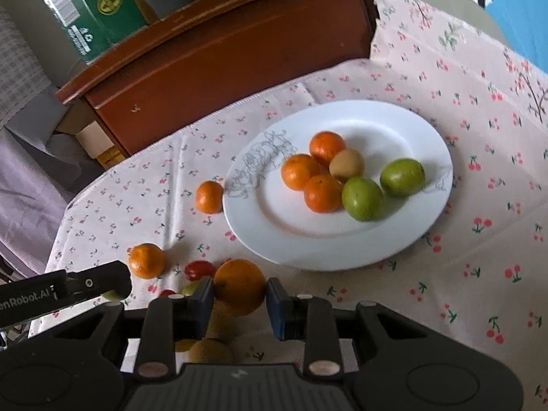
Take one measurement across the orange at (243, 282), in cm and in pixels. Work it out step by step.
True size ≈ 2.4 cm
Opposite edges: (224, 302), (258, 267)
Size in the image = √((258 − 224)² + (302 − 267)²) = 49 px
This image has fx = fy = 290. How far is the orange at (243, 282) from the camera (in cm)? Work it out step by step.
Distance from the camera = focal length × true size ÷ size in the image = 290 × 2.4 ÷ 49 = 14.2 cm
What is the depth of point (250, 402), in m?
0.05
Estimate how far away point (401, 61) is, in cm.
28.9
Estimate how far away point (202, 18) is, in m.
0.29
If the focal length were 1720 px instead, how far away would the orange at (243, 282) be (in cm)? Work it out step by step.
Distance from the camera = focal length × true size ÷ size in the image = 1720 × 2.4 ÷ 49 = 84.2 cm
